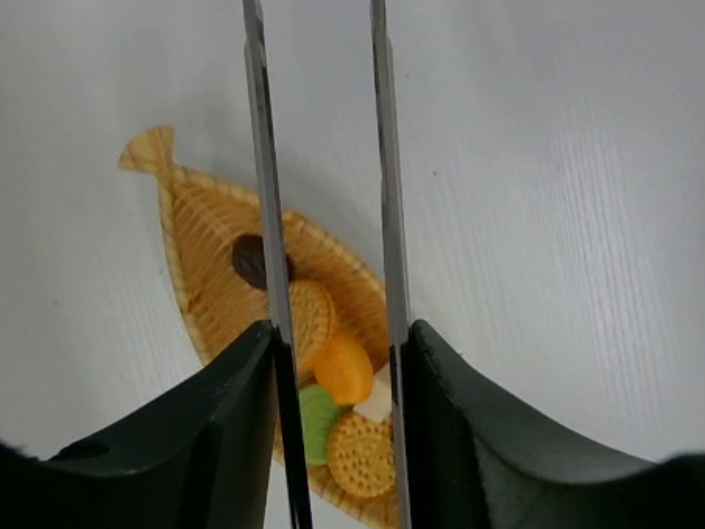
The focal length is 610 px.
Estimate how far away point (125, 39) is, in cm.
33.6
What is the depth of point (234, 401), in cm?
9.5
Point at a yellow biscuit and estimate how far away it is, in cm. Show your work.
Position in the image: (362, 459)
Edge pixels: (361, 415), (361, 497)
Size in pixels = 497 - 415 = 82 px
Real size ≈ 4.3 cm
Depth = focal length × real size / size in pixels = 610 × 4.3 / 82 = 32.0 cm
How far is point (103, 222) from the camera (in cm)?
35.0
